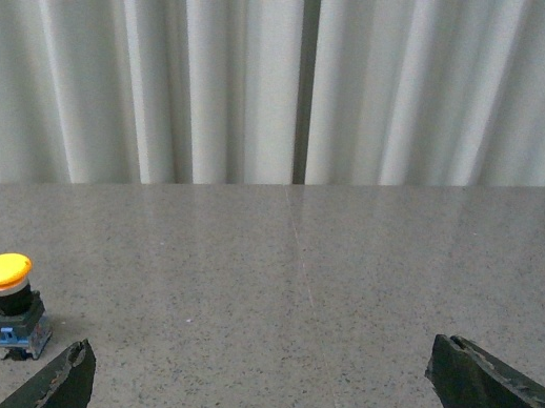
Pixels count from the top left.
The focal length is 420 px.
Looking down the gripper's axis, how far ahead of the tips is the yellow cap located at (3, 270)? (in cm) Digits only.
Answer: 17.2
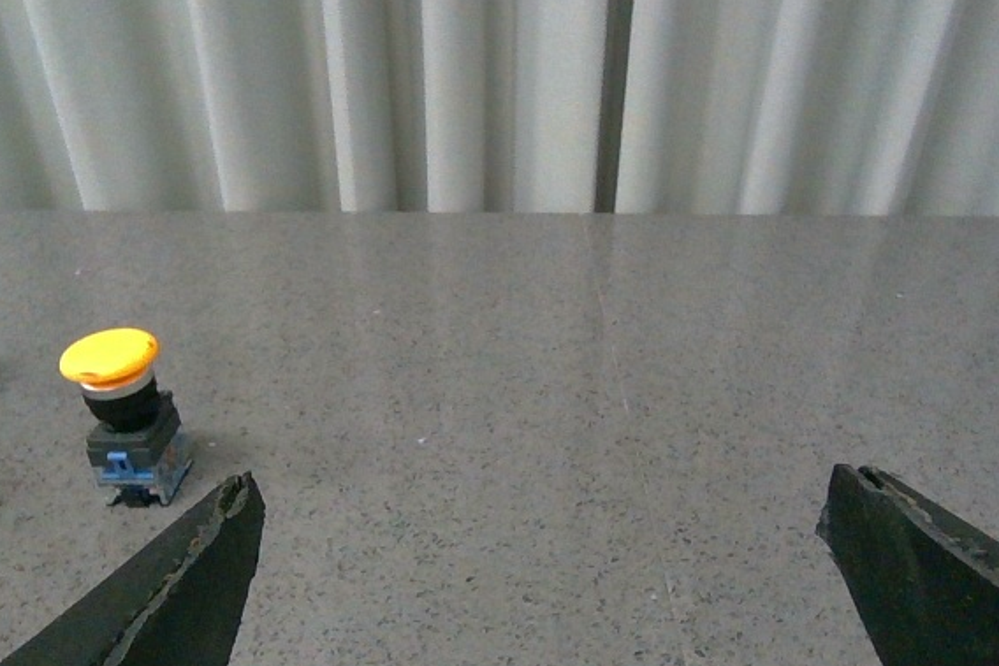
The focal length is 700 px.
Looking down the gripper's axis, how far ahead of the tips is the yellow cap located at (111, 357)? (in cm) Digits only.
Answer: 17.2
